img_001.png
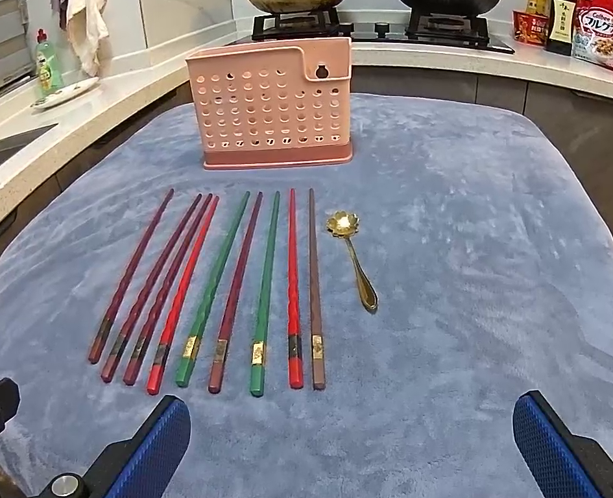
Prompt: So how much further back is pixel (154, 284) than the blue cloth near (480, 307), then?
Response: 53 mm

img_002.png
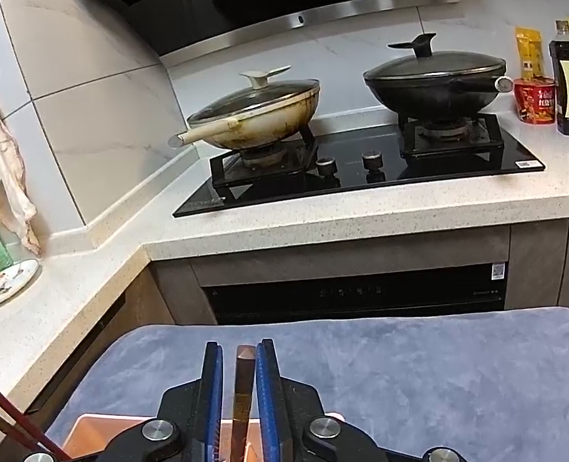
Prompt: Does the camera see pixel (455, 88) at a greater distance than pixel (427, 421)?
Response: yep

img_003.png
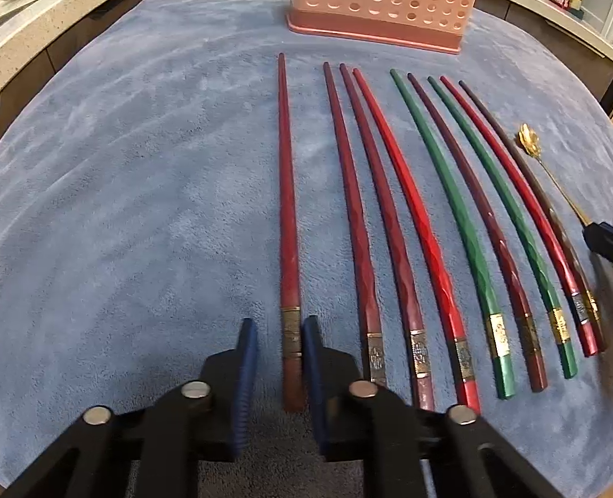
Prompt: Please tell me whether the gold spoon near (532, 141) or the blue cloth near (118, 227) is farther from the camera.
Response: the gold spoon

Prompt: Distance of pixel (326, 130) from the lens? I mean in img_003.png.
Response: 185 mm

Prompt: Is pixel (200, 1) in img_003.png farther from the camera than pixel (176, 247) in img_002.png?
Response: nope

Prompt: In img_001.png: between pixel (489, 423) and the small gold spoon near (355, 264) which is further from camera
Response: the small gold spoon near (355, 264)

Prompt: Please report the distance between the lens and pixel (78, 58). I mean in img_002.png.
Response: 763 mm

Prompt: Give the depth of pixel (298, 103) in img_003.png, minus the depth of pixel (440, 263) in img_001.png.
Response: -123 mm

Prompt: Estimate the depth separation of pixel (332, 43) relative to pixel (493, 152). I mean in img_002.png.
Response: 331 mm

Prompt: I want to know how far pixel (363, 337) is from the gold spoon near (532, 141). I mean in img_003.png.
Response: 215 mm

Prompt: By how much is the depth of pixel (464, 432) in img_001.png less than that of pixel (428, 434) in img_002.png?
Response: 105 mm

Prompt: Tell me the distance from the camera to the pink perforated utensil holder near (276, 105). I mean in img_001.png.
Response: 434 mm

